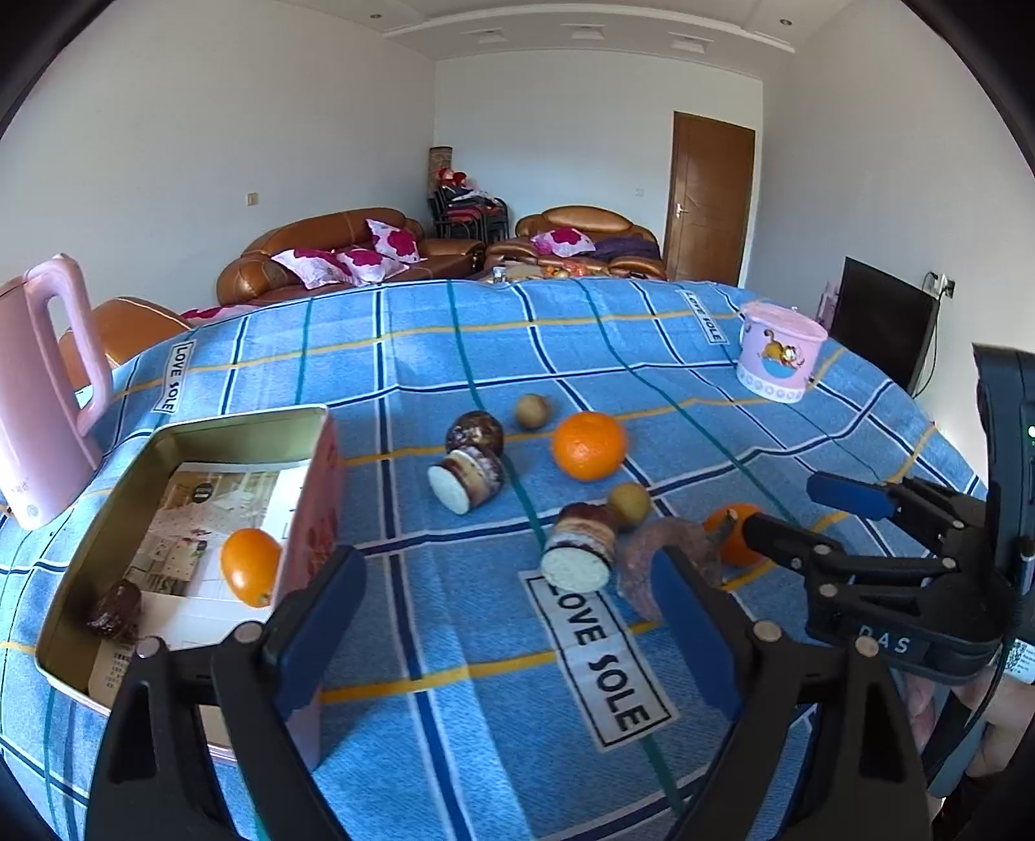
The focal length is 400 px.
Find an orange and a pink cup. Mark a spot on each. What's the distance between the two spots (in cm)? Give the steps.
Orange: pixel (590, 445), depth ≈ 23.0 cm
Pink cup: pixel (781, 343), depth ≈ 31.4 cm
Gap in the image plane ≈ 24.4 cm
Depth gap = 31.4 − 23.0 = 8.4 cm
Straight-line distance = √(gap in the image plane² + depth gap²) = √(24.4² + 8.4²) = 25.8 cm
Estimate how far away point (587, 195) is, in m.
3.472
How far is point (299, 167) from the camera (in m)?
2.102
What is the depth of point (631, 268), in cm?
291.3
